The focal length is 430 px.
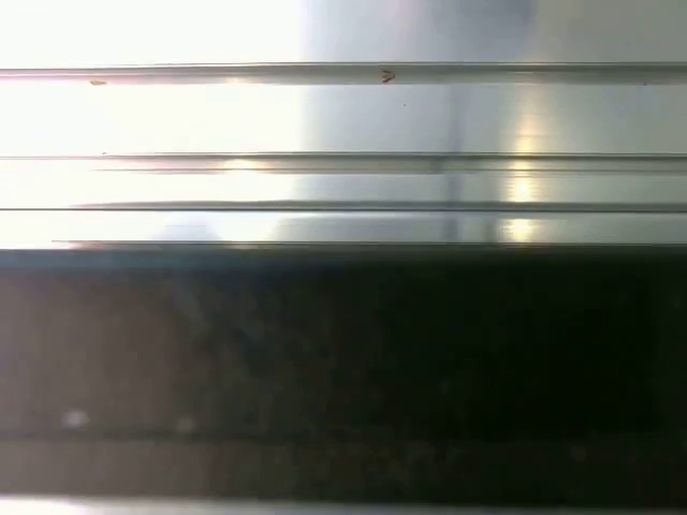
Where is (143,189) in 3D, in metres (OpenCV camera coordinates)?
(-0.093, -0.034, 0.200)

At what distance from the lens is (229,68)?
0.193 meters

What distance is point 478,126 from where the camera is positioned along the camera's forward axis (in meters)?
0.194

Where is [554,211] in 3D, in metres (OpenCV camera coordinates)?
(0.098, -0.023, 0.195)

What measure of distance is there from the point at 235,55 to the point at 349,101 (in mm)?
55

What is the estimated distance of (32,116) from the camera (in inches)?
7.76

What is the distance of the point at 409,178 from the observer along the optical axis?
0.648 ft

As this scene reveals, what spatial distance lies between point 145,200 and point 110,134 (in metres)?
0.034

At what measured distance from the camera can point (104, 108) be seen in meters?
0.197

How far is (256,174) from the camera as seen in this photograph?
19.9cm

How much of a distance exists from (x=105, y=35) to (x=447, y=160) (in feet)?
0.542

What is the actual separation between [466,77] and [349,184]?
7.1 centimetres

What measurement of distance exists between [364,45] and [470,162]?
71 mm

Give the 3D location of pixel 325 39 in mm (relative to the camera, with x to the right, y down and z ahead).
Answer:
(-7, -100, 189)

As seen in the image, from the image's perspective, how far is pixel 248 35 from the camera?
189mm

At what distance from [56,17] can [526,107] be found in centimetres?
21.7

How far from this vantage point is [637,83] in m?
0.189

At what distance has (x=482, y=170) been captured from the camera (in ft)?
0.643
